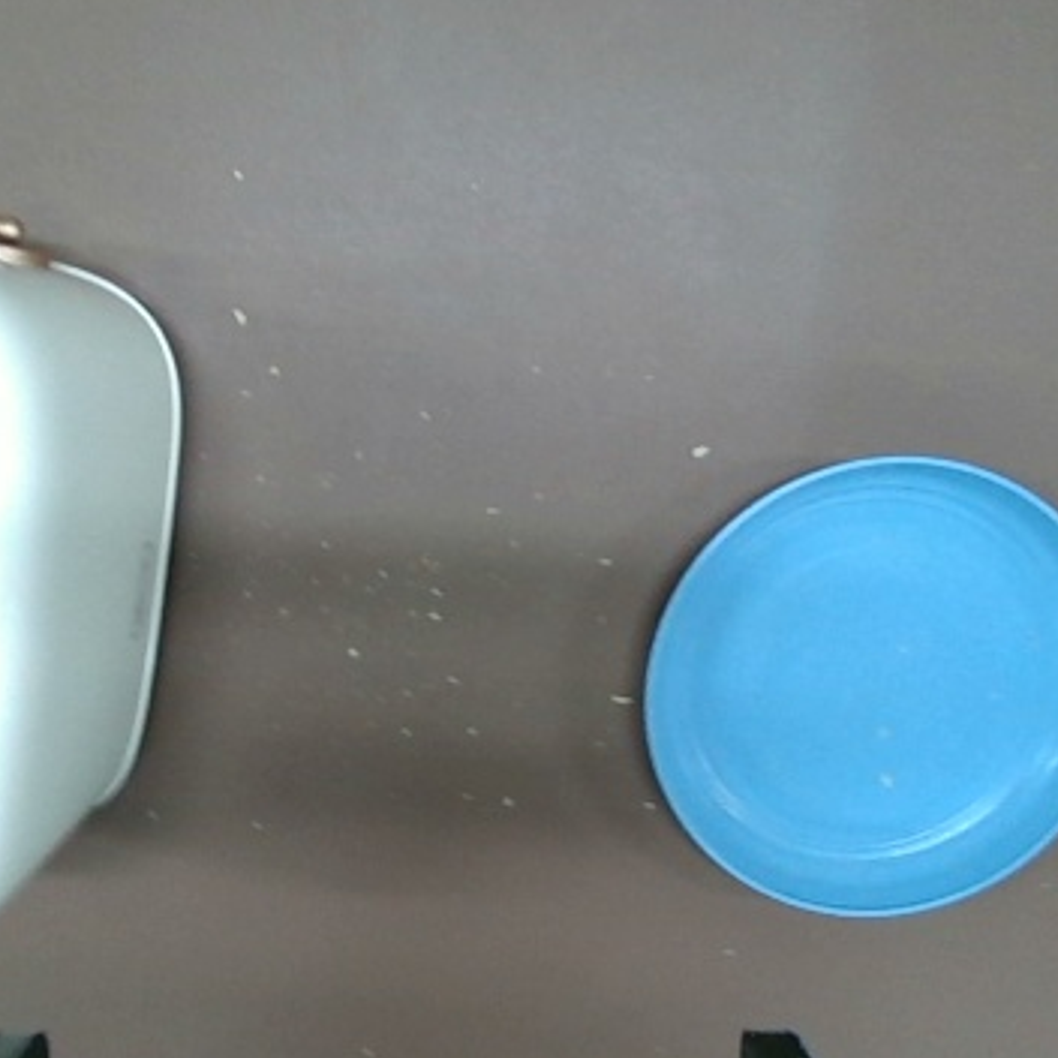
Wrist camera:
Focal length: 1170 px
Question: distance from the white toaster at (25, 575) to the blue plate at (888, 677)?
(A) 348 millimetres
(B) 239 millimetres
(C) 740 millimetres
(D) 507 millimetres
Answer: (A)

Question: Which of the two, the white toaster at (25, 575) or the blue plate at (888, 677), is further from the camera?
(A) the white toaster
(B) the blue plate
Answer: (B)

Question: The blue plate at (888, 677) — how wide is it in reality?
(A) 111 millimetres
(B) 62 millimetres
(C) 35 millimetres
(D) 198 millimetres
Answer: (D)

